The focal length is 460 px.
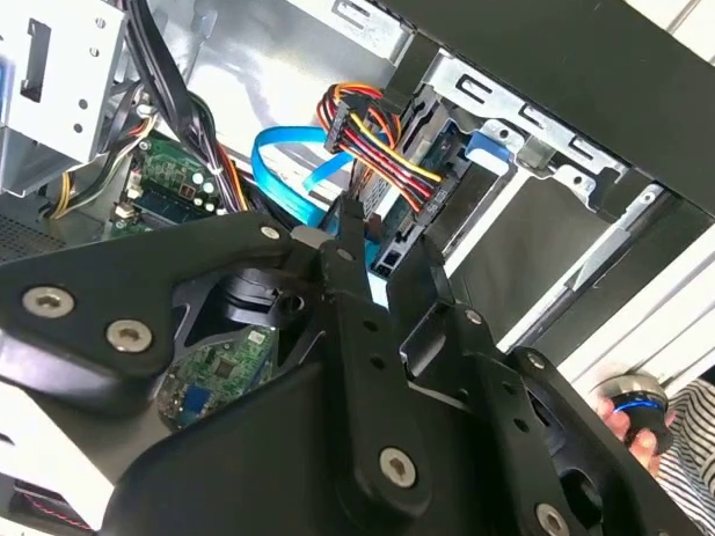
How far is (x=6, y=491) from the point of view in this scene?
1.041ft

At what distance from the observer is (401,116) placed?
0.24 m

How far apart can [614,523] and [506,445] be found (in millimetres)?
28

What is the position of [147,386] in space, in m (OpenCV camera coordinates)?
(-0.031, 0.017, 0.067)

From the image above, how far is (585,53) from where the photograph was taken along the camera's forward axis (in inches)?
5.56

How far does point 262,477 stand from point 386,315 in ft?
0.15

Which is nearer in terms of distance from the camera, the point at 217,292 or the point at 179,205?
the point at 217,292

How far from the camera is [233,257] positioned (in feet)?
0.33

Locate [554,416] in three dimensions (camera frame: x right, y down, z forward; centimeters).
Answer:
(4.6, 3.5, 10.8)

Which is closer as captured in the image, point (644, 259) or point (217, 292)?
point (217, 292)

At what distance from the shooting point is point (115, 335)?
6.8 centimetres

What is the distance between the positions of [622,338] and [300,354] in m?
0.41

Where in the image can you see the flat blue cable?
[264,169]

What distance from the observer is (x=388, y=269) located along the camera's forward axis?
211 mm

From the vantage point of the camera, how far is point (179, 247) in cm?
9.3

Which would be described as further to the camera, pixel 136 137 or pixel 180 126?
pixel 136 137

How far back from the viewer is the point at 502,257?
0.962 feet

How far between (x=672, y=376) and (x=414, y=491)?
483 millimetres
